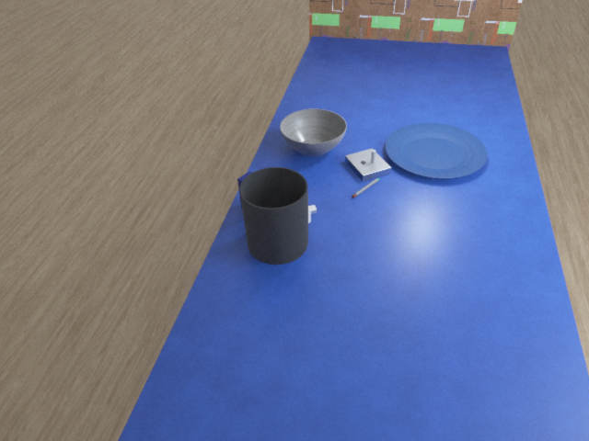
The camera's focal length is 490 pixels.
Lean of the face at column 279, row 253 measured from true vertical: 1 degree
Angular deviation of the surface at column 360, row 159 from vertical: 86 degrees
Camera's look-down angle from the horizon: 42 degrees
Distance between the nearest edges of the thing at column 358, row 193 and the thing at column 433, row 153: 0.062m
